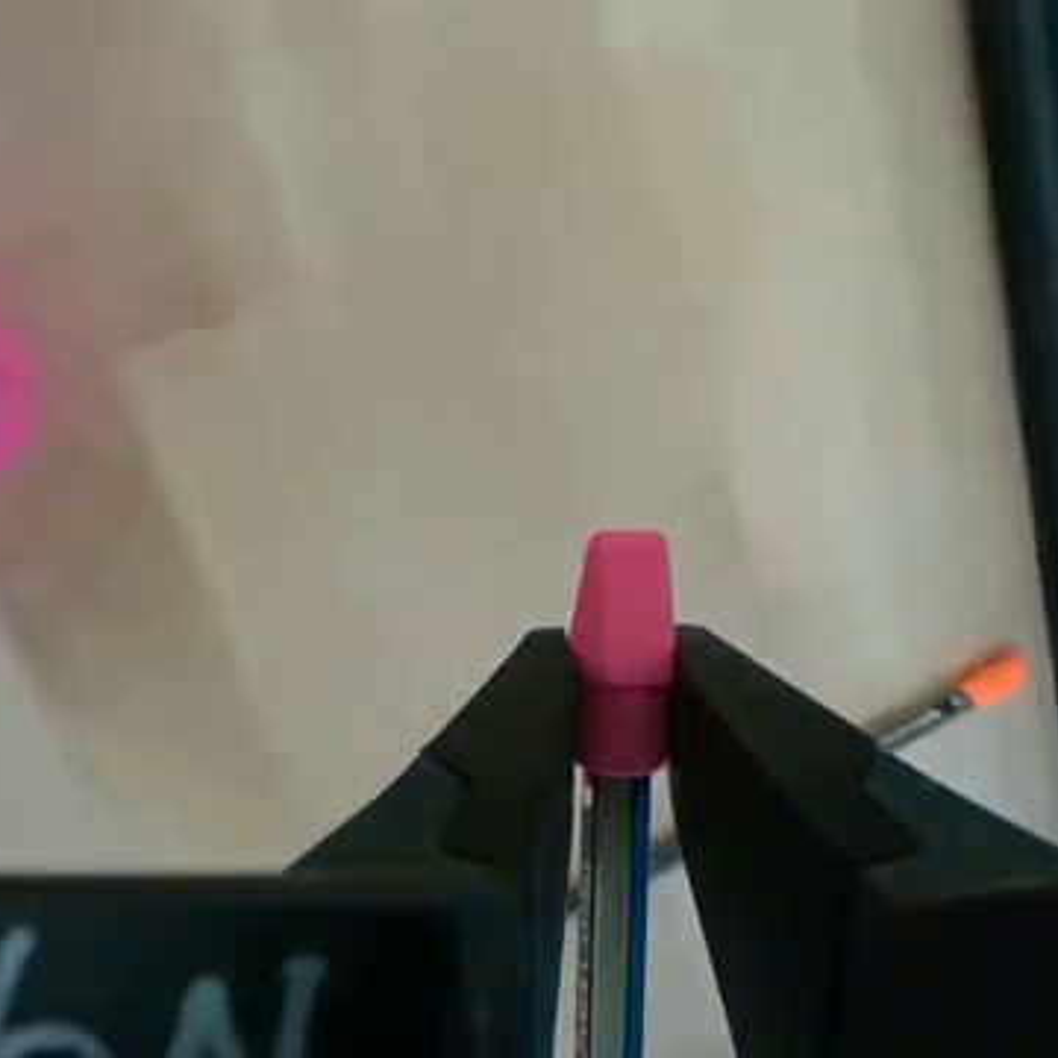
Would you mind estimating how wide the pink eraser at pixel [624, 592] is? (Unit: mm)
Best guess: 10 millimetres.
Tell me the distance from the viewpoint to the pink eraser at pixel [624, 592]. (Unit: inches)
Maybe 4.0 inches.
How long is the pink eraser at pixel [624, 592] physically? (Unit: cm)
It's about 2.6 centimetres long.
